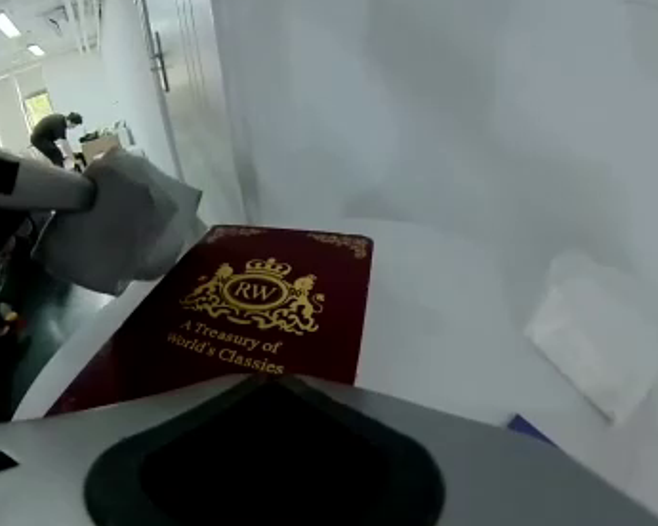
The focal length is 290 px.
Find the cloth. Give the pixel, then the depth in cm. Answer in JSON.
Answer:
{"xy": [130, 225], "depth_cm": 16.5}

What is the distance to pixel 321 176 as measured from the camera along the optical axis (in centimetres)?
60.1

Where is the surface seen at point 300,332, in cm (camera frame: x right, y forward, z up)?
(-1.6, 16.8, -4.1)

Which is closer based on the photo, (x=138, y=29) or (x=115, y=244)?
(x=115, y=244)

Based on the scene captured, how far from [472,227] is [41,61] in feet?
19.415

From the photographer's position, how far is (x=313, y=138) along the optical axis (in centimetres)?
56.2

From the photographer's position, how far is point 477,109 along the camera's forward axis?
0.310 m

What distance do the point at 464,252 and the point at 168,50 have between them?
5.110 ft

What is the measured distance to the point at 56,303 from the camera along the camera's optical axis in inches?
42.19

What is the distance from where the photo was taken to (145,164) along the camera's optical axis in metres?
0.184

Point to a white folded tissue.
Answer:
(594, 326)

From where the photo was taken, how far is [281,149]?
26.49 inches

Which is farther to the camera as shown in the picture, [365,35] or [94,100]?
[94,100]

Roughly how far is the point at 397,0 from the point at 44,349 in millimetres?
1584

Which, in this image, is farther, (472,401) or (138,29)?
(138,29)

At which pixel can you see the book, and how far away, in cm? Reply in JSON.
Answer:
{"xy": [252, 298], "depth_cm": 18.9}

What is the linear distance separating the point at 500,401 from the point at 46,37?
228.33 inches

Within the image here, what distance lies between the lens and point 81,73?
9.338ft

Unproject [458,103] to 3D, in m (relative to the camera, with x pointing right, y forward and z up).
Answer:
(0.170, 0.324, 0.194)

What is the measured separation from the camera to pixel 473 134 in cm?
32.9
